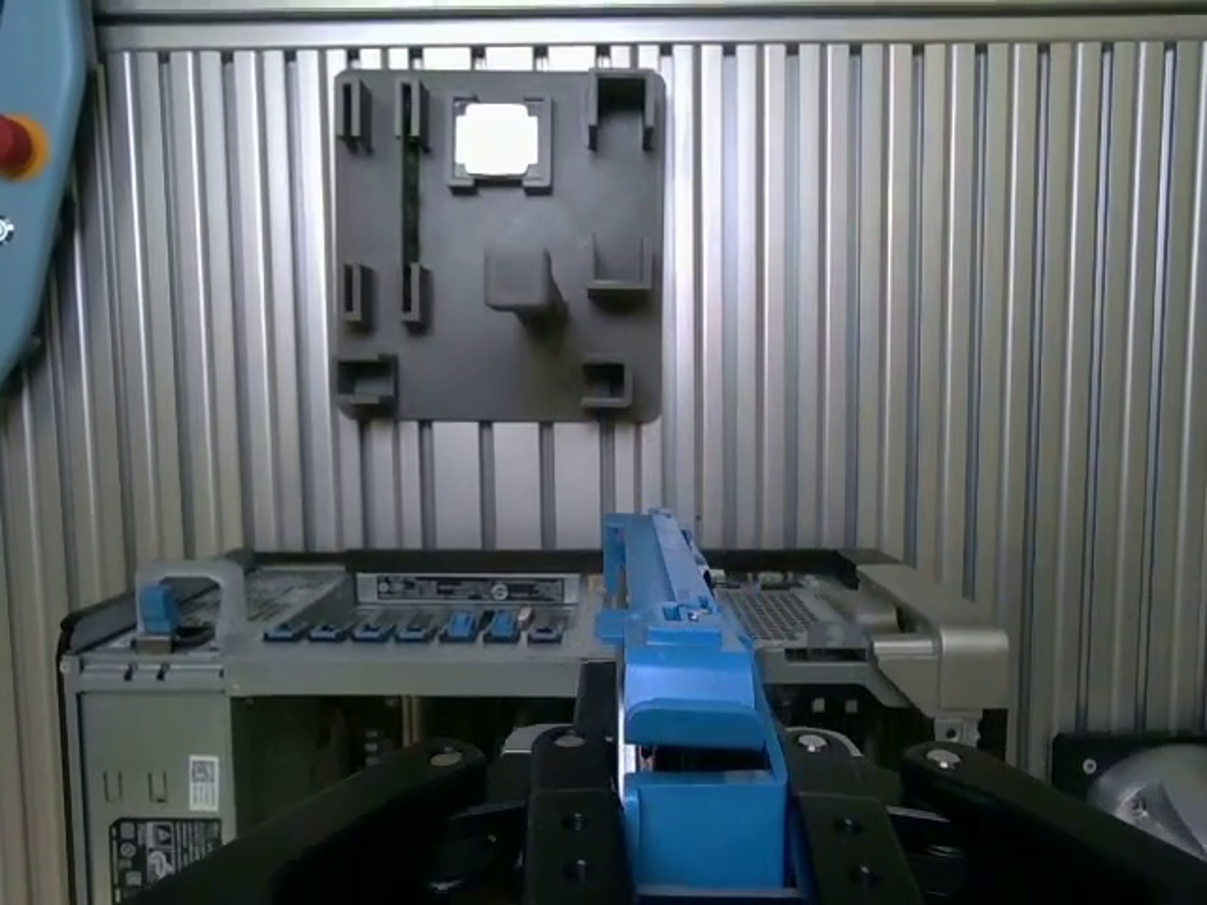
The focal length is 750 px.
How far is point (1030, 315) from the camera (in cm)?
48.2
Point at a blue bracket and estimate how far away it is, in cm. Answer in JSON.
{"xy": [706, 828], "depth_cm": 9.8}
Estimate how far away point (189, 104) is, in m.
0.471
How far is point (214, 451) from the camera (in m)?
0.481
